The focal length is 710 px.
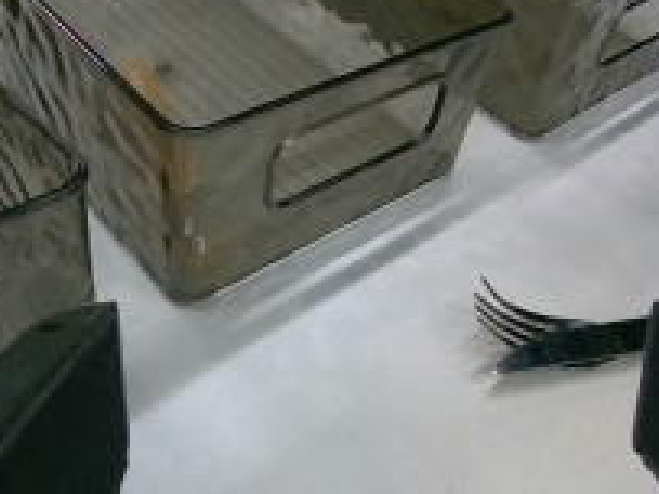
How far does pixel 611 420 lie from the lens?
0.789ft

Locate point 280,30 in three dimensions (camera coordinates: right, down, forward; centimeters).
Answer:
(-2.6, -11.5, 38.5)

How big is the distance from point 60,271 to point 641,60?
32.8cm

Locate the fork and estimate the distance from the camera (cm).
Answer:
(527, 316), 26.8 cm

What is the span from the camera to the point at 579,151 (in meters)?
0.35

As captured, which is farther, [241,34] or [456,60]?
[241,34]

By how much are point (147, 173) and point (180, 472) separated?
0.09m

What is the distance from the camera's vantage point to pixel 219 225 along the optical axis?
0.23 m

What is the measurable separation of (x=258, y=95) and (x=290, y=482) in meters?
0.20

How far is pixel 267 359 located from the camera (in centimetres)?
23.8

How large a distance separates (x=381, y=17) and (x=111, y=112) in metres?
0.15

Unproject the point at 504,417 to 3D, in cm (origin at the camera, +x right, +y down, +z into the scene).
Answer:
(5.9, 5.8, 23.5)

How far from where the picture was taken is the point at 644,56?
0.38m

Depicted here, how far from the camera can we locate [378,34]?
331 millimetres

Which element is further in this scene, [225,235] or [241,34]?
[241,34]

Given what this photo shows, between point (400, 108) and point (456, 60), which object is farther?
point (400, 108)

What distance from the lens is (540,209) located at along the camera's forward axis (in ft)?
1.04

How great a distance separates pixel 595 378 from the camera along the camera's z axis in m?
0.25
